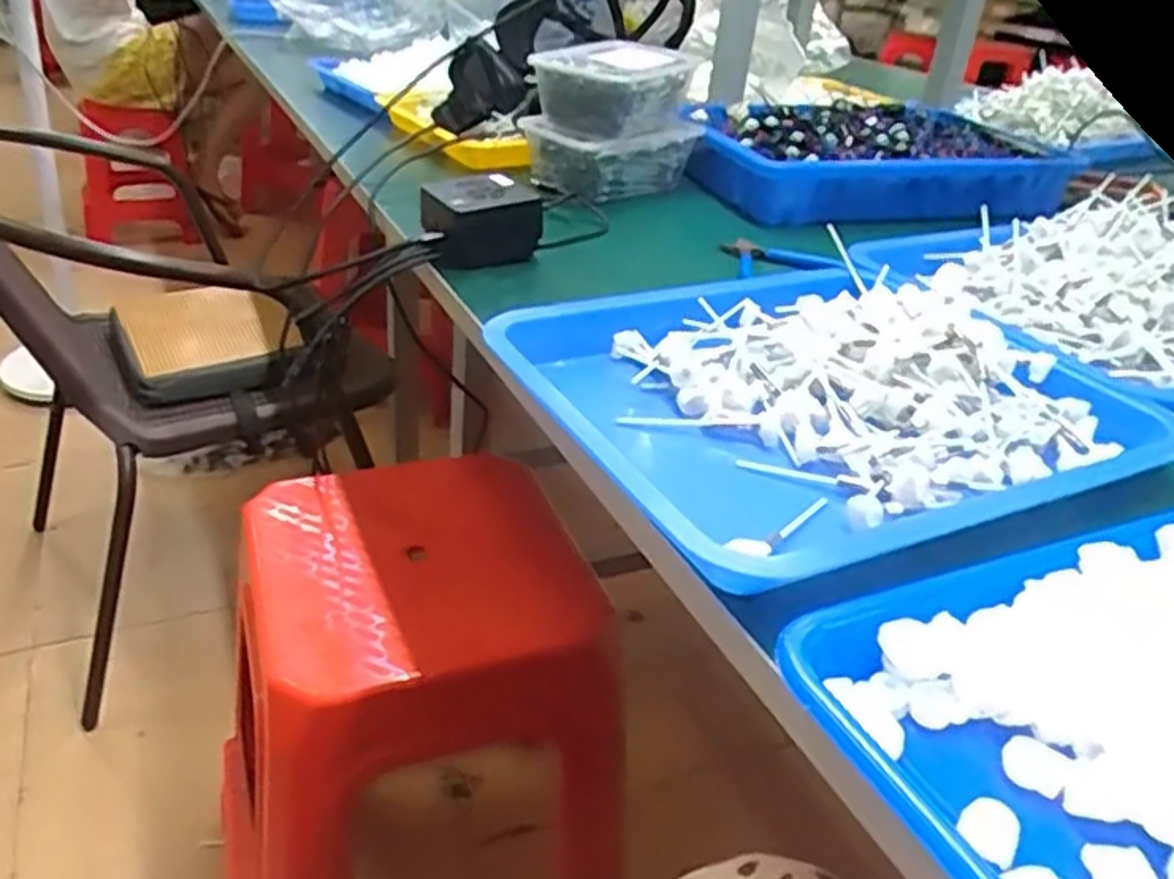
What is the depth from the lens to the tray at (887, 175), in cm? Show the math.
Edges: (688, 165), (1080, 165)
True span across the view ≈ 42.8 cm
Apparent span = 1080 - 688 = 392 px
Focal length ≈ 900 px
Distance from the camera = focal length × true span / apparent span = 900 × 42.8 / 392 = 98.3 cm
